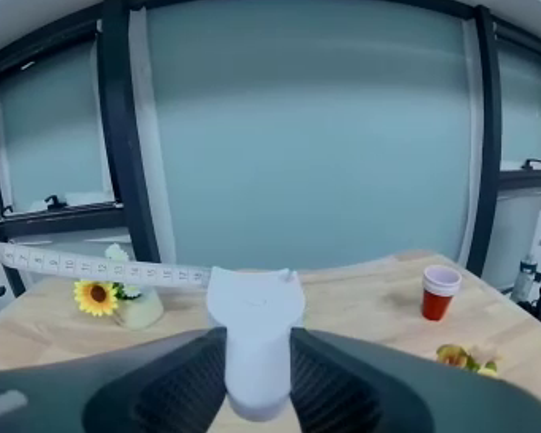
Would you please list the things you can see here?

I can see a white tape measure, a sunflower in a pale pot, a red and white cup, some small yellow and red items, a wooden table, dark-framed windows and the gripper's fingers.

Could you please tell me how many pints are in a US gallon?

Eight pints.

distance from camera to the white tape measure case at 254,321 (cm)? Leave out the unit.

11.5

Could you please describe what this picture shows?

A gripper holds a white tape measure with its tape pulled out to the left, above a light wooden table with a few small items on it, in front of large frosted windows with dark frames.

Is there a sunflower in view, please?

Yes, there is.

